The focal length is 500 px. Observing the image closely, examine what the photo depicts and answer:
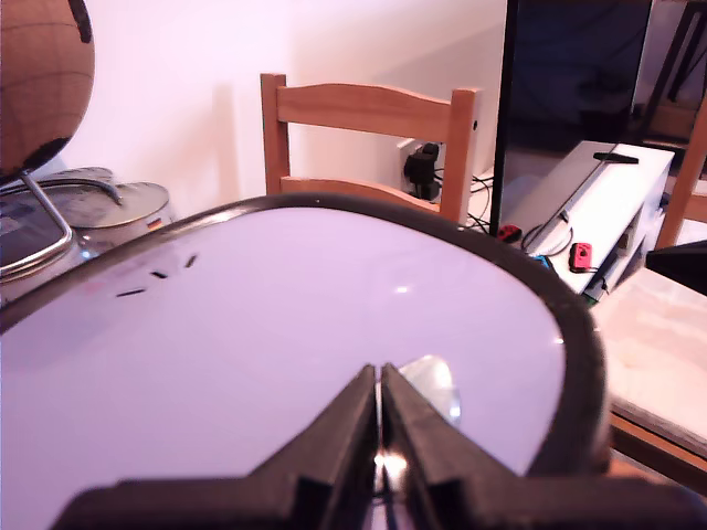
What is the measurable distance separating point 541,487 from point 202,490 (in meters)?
0.04

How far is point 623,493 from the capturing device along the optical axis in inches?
2.14

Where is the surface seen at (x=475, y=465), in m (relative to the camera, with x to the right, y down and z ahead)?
(0.019, 0.033, 0.081)

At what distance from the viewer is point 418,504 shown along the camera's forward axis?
0.274 ft

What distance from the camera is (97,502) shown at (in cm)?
5.6

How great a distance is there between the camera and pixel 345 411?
4.06 inches

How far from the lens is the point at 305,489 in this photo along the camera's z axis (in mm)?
61

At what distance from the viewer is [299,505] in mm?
57

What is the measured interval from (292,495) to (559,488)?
0.03 metres

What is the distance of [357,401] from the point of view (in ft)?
0.35

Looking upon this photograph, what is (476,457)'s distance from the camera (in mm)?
84

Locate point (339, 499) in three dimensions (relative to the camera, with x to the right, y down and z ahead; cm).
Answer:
(-0.3, 3.8, 8.0)

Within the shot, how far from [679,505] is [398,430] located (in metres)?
0.05

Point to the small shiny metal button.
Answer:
(433, 382)
